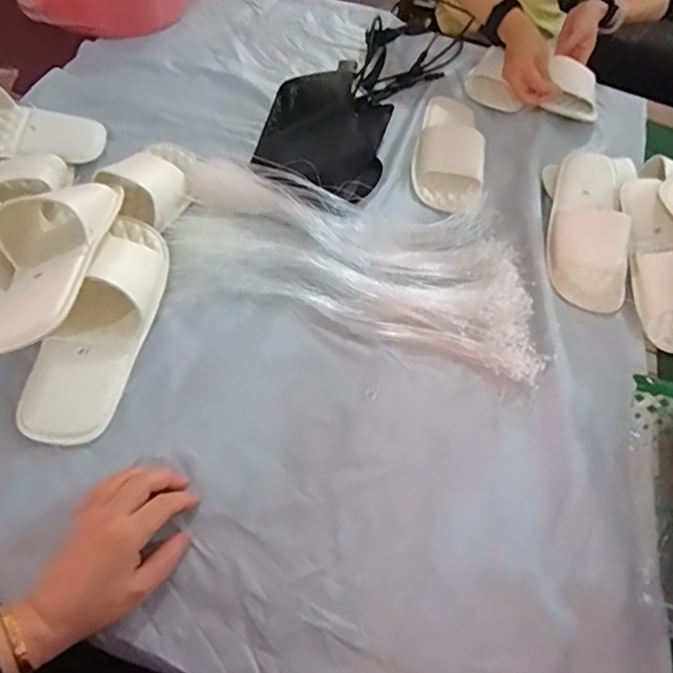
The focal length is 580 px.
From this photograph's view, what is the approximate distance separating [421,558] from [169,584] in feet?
0.712

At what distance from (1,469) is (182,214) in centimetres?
32.3

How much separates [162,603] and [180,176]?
1.522 ft

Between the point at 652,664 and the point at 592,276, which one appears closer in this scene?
the point at 652,664

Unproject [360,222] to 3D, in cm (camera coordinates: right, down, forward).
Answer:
(3.0, -14.1, 69.5)

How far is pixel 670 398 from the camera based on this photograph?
1.889 feet

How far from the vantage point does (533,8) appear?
41.59 inches

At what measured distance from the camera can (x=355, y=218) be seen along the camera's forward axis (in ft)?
2.282

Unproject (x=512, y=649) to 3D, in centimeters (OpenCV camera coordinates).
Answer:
(14.7, 25.5, 51.1)

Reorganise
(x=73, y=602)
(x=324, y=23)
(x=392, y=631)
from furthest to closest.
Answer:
(x=324, y=23), (x=392, y=631), (x=73, y=602)

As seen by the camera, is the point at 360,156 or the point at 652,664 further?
the point at 360,156

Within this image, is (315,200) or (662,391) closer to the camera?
(662,391)

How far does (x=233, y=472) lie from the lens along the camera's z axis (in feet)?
1.853

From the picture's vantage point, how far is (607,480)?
57.6cm

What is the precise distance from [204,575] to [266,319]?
252 millimetres

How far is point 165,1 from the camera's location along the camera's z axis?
88.2 cm

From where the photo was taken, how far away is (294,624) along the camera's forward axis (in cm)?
51.3

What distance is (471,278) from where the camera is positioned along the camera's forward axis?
0.678 meters

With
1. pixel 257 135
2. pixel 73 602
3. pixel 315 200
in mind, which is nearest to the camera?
pixel 73 602

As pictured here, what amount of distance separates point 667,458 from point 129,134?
0.752 metres

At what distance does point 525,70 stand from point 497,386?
0.452 meters

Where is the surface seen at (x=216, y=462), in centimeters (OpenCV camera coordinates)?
(-11.1, 11.4, 56.9)

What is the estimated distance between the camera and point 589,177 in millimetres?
744
